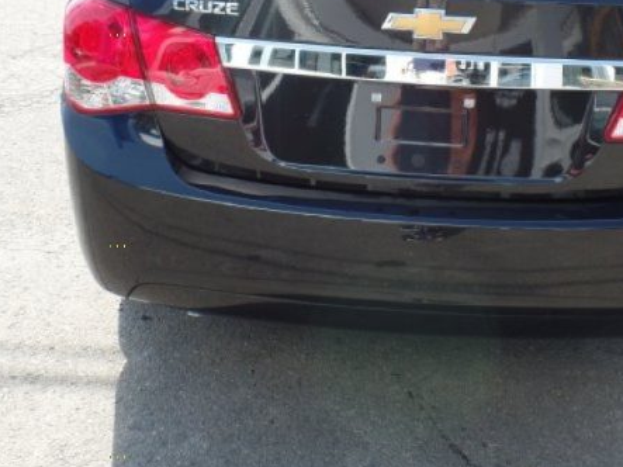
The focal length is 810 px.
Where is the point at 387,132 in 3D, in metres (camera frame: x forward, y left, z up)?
(1.91, -0.18, 0.24)

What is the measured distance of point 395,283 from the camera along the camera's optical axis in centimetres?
201

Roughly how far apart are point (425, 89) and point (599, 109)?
1.38ft

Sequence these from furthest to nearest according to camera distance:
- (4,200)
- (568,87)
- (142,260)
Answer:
(4,200), (142,260), (568,87)

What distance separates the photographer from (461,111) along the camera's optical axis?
1.87 metres

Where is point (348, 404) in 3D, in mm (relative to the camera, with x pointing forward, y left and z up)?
(2494, -114, -515)

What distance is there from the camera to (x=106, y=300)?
9.76 feet

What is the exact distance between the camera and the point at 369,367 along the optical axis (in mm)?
2634

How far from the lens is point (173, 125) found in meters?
2.02

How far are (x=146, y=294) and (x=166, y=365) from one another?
486mm

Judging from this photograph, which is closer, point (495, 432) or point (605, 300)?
point (605, 300)

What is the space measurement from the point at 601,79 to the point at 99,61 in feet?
4.02

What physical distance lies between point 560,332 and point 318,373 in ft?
2.75

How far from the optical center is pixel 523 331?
209cm

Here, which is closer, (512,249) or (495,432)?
(512,249)

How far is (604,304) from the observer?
2008mm

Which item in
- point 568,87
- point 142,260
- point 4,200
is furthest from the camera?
point 4,200

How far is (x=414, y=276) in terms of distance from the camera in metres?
1.99

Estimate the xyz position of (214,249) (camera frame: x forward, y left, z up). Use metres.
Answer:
(2.07, 0.24, -0.04)

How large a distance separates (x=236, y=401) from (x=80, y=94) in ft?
3.33

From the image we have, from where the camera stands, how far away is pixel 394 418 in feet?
8.01

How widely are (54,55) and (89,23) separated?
3197mm

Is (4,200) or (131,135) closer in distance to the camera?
(131,135)
